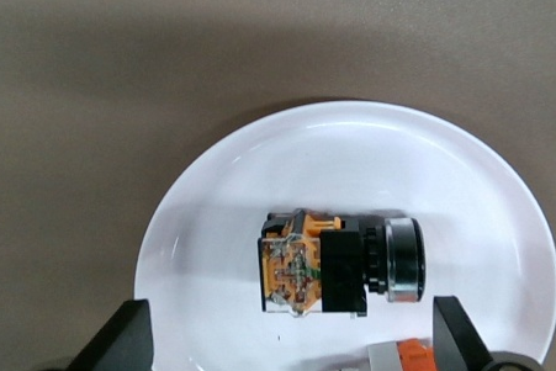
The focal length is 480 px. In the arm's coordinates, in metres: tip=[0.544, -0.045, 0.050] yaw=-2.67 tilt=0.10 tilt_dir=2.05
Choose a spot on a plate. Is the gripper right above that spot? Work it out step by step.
Plate: at (231, 361)
Going straight down, the gripper lands at: (295, 265)
Error right in the image ~ -0.034 m
Error up in the image ~ -0.063 m
Image right, in the arm's axes = (cos(yaw), sin(yaw)) = (cos(-2.67), sin(-2.67)) = (-0.891, -0.454)
Image up, in the arm's axes = (-sin(yaw), cos(yaw)) = (0.454, -0.891)
Move = error right * image right + error up * image up = -0.034 * (-0.891, -0.454) + (-0.063) * (0.454, -0.891) = (0.002, 0.072) m
Target = tip + move = (0.544, -0.045) + (0.002, 0.072) = (0.546, 0.027) m
Length of the move = sqrt(0.002**2 + 0.072**2) = 0.072 m
Lined up (within 0.02 m)? 0.072 >= 0.02, so no
